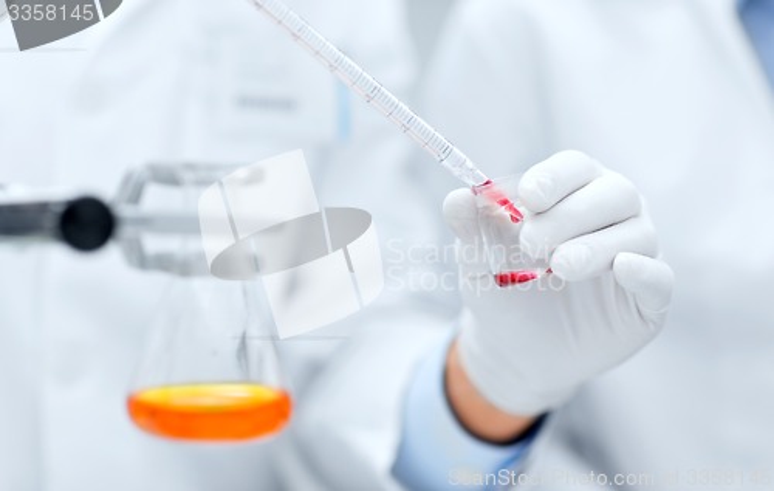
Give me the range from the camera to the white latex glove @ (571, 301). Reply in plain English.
In camera coordinates, the white latex glove @ (571, 301) has a depth of 76.7 cm.

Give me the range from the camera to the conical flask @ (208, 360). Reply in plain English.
In camera coordinates, the conical flask @ (208, 360) has a depth of 72.0 cm.

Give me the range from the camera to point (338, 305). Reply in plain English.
In camera coordinates, point (338, 305) has a depth of 75.0 cm.

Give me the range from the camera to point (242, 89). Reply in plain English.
In camera coordinates, point (242, 89) has a depth of 96.8 cm.

